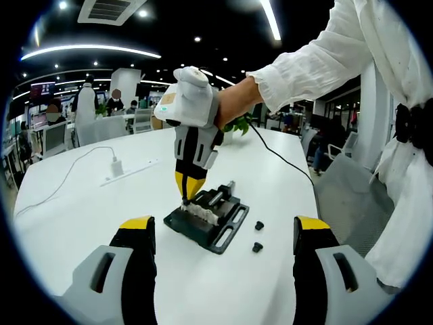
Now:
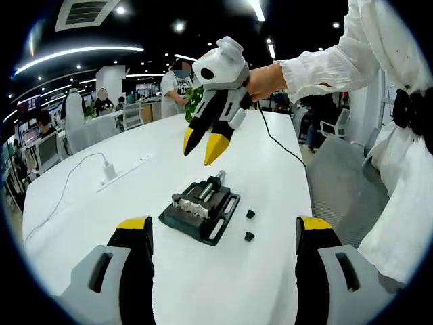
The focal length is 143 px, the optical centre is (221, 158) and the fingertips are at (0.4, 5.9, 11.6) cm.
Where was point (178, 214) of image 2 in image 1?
[186, 219]
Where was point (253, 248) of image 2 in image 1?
[260, 258]
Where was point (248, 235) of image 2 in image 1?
[256, 246]
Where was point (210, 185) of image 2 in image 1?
[220, 194]
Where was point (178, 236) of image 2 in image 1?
[184, 241]
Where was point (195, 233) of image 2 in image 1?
[201, 239]
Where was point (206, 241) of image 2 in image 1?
[213, 249]
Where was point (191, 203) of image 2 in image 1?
[201, 208]
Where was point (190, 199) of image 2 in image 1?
[200, 204]
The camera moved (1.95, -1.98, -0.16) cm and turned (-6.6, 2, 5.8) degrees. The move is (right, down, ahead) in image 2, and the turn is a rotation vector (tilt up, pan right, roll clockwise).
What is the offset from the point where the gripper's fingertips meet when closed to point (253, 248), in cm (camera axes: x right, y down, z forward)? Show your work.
Same point in image 1: (260, 258)
Lens distortion: too large to triangulate
Depth ≈ 22.1 cm
Right of the camera ≈ 5.9 cm
Down from the camera ≈ 16.4 cm
From the fingertips = (right, down, depth) - fingertips = (5.9, 16.4, 22.1) - (0.4, 5.9, 11.6) = (5.5, 10.5, 10.5) cm
Would closing now pinch that exact spot? no
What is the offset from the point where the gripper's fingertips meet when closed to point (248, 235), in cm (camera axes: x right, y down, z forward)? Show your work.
Same point in image 1: (256, 246)
Lens distortion: too large to triangulate
Depth ≈ 23.5 cm
Right of the camera ≈ 5.1 cm
Down from the camera ≈ 14.2 cm
From the fingertips = (right, down, depth) - fingertips = (5.1, 14.2, 23.5) - (0.4, 5.9, 11.6) = (4.7, 8.3, 11.9) cm
Would closing now pinch that exact spot? no
